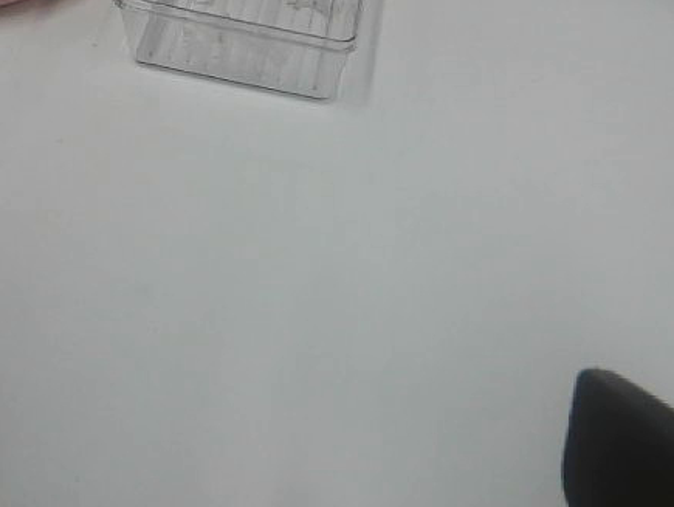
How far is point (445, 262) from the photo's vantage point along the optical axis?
39.7 centimetres

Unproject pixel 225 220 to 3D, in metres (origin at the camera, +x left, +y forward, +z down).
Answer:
(0.056, 0.388, -0.016)

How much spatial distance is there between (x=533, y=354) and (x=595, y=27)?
248 mm

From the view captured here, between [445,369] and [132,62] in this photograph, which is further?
[132,62]

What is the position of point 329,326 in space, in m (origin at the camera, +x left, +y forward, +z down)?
(0.004, 0.367, 0.034)

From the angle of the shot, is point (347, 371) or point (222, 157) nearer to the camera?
point (347, 371)

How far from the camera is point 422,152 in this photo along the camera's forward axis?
1.421 ft

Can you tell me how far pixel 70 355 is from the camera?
33.8cm

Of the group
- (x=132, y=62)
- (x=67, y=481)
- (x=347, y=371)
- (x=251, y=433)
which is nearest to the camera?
(x=67, y=481)

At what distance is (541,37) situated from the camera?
0.499 metres

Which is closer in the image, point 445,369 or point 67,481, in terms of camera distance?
point 67,481

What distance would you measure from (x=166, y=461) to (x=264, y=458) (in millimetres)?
41

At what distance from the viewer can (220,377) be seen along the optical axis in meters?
0.345

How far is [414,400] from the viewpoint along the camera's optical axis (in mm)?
355

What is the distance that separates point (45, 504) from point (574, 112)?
35.4cm

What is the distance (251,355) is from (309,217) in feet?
0.271

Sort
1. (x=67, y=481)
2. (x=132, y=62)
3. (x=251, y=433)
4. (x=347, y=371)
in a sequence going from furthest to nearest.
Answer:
(x=132, y=62) > (x=347, y=371) > (x=251, y=433) > (x=67, y=481)

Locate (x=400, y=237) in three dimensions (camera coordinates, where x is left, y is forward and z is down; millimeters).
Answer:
(-32, 401, -8)

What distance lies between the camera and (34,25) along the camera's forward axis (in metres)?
0.437

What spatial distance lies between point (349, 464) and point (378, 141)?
0.181 metres

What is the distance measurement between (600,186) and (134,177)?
255mm

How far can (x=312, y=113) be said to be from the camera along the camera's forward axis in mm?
436

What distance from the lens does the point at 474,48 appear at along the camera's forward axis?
485mm
